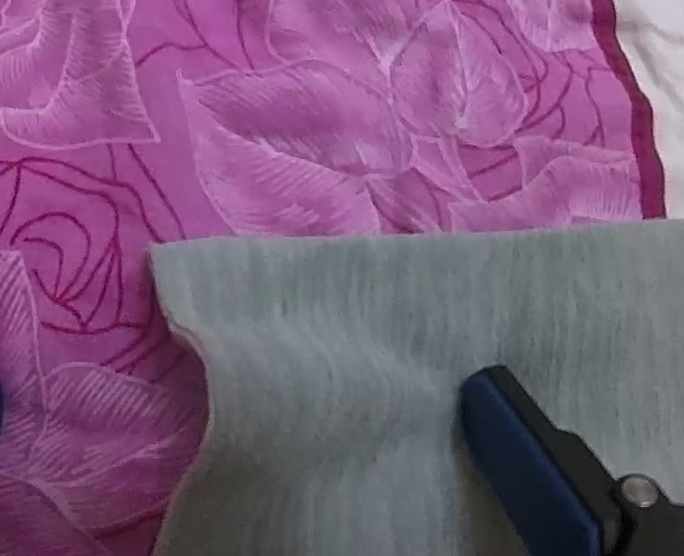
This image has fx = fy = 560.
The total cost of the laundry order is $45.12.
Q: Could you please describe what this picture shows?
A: A piece of grey fabric lies over a pinkish-purple floral cloth, with a blue and black gripper finger reaching in from the lower right.
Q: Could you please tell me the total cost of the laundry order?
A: $45.12
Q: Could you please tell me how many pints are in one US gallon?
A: 8 pints
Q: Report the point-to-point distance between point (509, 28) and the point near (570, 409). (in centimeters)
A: 9.1
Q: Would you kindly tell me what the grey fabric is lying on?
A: It is lying on a pinkish-purple cloth with a floral pattern.
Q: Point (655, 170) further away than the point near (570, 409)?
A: yes
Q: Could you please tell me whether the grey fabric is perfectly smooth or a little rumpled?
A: A little rumpled
